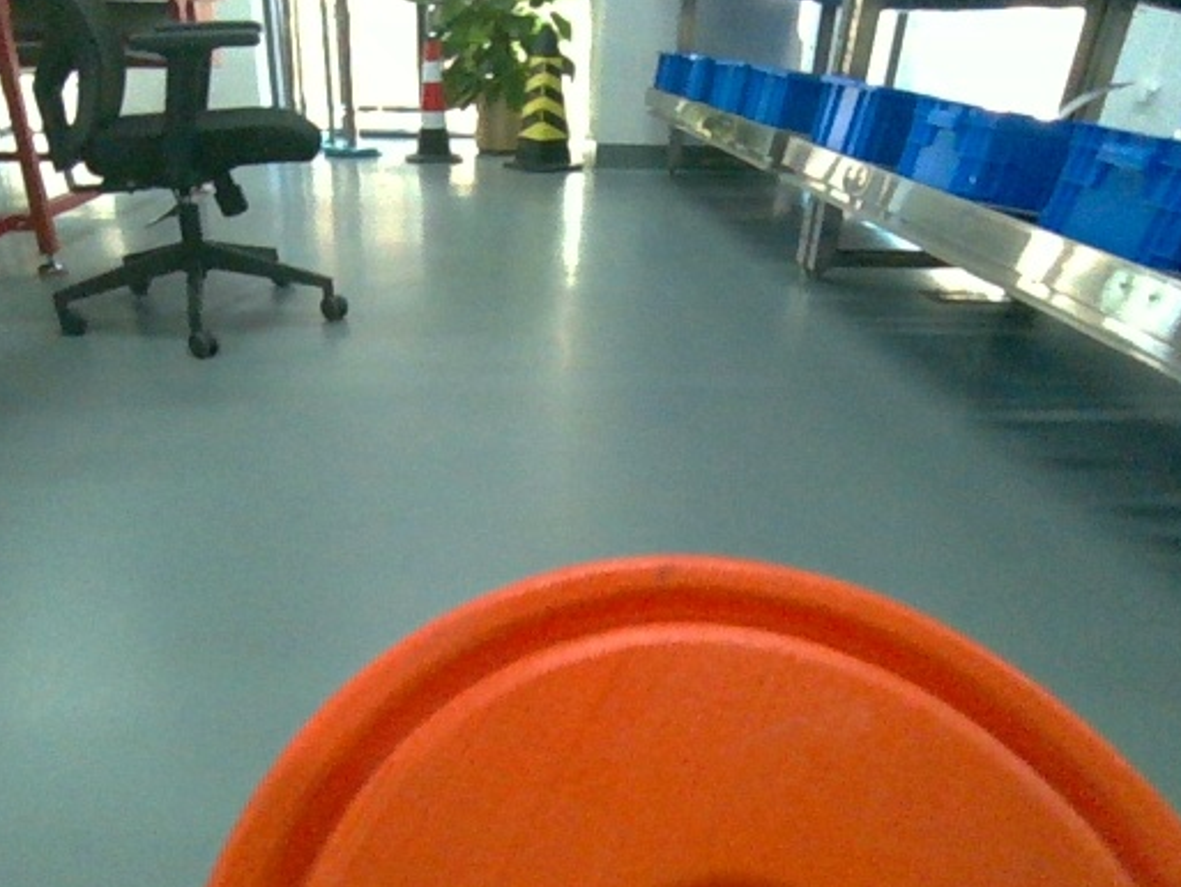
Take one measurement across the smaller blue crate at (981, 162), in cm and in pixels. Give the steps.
True span: about 14.6 cm
Edges: (975, 198), (991, 112)
Apparent span = sqrt((991 - 975)^2 + (198 - 112)^2) = 87 px
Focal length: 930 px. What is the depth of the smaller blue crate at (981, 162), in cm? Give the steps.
Distance = focal length * true span / apparent span = 930 * 14.6 / 87 = 156.1 cm
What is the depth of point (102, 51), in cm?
179.0
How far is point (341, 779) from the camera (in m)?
0.082
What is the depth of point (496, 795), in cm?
8.0
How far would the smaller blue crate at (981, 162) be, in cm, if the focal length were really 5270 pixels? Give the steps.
Distance = focal length * true span / apparent span = 5270 * 14.6 / 87 = 884.4 cm
